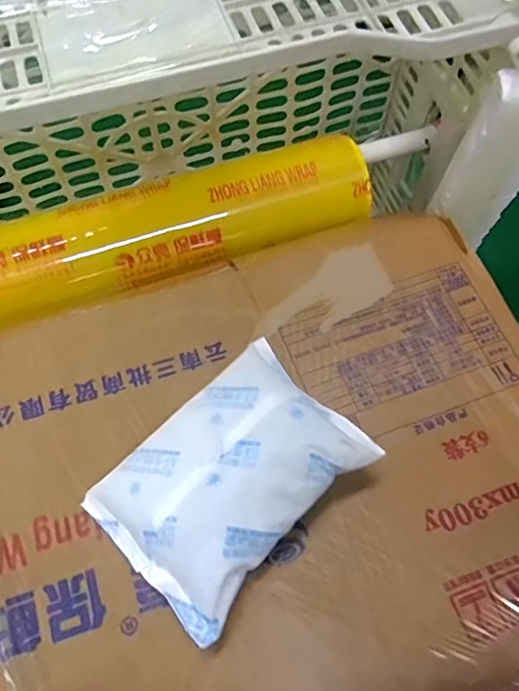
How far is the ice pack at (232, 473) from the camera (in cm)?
33.7
